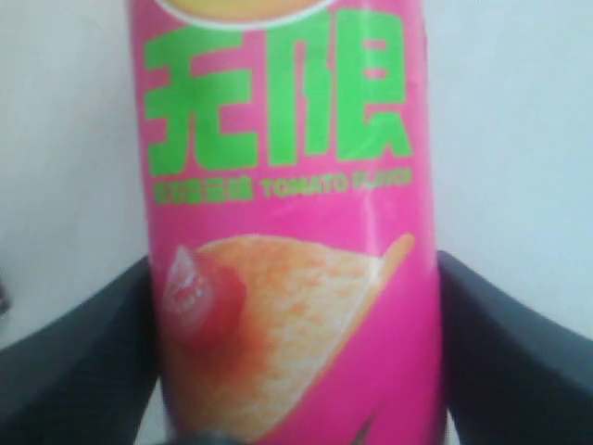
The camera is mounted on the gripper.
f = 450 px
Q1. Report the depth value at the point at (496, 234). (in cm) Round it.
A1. 18 centimetres

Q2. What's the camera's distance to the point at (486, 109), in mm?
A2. 175 millimetres

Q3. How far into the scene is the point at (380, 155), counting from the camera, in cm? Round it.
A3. 8 centimetres

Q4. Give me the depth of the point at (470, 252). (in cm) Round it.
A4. 18 centimetres

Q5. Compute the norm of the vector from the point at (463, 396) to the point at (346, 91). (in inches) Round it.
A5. 3 inches

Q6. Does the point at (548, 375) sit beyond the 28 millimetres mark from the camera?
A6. yes

